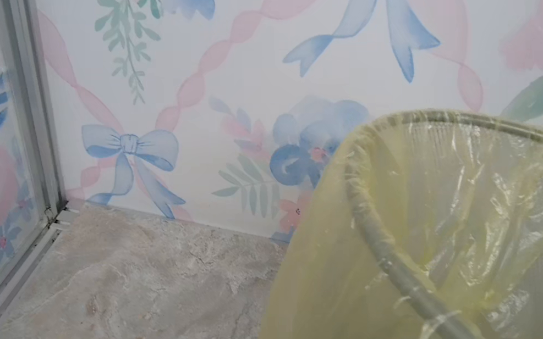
Query: Looking at this photo, is the point at (513, 178) or the point at (145, 71) farther from where the picture was taken?
Result: The point at (145, 71) lies farther out.
Query: From the camera, how far is the point at (227, 56) in centimetres?
Result: Approximately 46.2 centimeters.
Query: What depth does the camera see the point at (0, 164) at in centimetres?
Result: Depth: 43.1 centimeters.
Query: Not the pixel distance, the real one: how far is the point at (145, 71) from the point at (429, 116) in centimetres?
Result: That's roughly 33.8 centimeters.
Query: What is the direct line distance between the point at (346, 62) and the point at (0, 164) in centimetres?
Result: That's roughly 43.9 centimeters.
Query: Report the depth value at the point at (429, 116). Report lengths in centimetres.
Result: It's 29.8 centimeters away.
Query: camera to the point at (472, 117) distance pls
Report lengths in centimetres.
Result: That's 31.1 centimeters.
Query: Let me know the depth of the point at (346, 62). Report lengths in centimetres.
Result: Looks like 46.7 centimeters.
